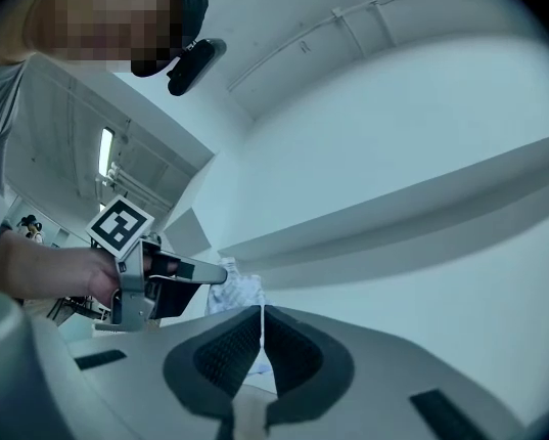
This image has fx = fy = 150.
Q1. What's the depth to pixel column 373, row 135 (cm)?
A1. 42.3 centimeters

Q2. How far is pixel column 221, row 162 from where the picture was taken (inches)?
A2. 33.6 inches

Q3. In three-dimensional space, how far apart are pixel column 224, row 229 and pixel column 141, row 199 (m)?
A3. 2.604 meters

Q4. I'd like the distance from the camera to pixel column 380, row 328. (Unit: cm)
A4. 28.9 centimeters

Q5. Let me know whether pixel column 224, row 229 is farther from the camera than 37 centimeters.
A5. yes

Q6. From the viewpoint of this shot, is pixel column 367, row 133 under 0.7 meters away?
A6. yes

